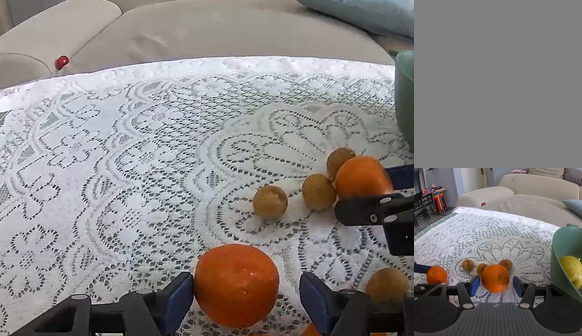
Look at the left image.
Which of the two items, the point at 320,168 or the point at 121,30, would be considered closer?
the point at 320,168

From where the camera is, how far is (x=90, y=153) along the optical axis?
29.5cm

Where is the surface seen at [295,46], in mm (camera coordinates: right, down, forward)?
(154, -227, 501)

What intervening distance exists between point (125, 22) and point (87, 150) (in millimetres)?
579

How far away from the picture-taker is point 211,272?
0.134 m

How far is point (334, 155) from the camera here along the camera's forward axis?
0.232m

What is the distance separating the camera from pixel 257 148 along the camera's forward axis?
0.909 feet

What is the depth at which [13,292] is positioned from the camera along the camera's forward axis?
18.0 centimetres

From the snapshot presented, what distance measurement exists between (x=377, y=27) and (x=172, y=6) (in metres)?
0.565

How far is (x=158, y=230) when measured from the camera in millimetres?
215

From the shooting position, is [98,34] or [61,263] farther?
[98,34]

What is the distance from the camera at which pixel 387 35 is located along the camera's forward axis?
608 millimetres

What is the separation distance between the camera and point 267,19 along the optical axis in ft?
2.017

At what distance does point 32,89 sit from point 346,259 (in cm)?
54.2

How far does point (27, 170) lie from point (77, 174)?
3.00 inches

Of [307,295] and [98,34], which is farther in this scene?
[98,34]

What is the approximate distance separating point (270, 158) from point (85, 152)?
0.186m

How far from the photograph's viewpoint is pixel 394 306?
7.7 centimetres

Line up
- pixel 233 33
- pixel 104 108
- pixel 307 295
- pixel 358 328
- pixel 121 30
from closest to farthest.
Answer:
1. pixel 358 328
2. pixel 307 295
3. pixel 104 108
4. pixel 233 33
5. pixel 121 30

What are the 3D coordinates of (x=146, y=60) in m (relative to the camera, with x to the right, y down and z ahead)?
(-0.110, -0.193, 0.506)

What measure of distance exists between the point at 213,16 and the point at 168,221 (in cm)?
58.9

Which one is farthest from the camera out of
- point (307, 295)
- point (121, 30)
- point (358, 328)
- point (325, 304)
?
point (121, 30)

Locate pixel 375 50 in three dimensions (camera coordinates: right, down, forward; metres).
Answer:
(0.354, -0.273, 0.545)
